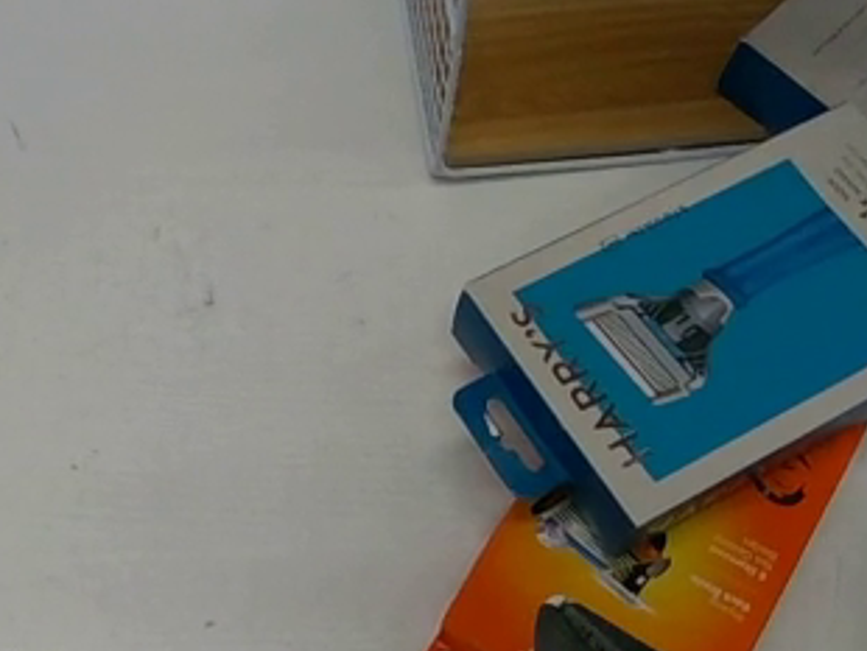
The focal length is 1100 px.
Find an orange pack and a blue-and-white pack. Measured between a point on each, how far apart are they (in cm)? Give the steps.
Orange pack: pixel (694, 590), depth: about 40.2 cm
Blue-and-white pack: pixel (669, 347), depth: about 40.2 cm
Difference across the image: about 8.9 cm
Depth difference = 40.2 - 40.2 = 0.0 cm
Distance = sqrt(difference across the image^2 + depth difference^2) = sqrt(8.9^2 + 0.0^2) = 8.9 cm
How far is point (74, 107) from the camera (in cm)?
52.6
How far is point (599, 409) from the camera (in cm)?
39.1
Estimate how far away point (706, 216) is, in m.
0.425
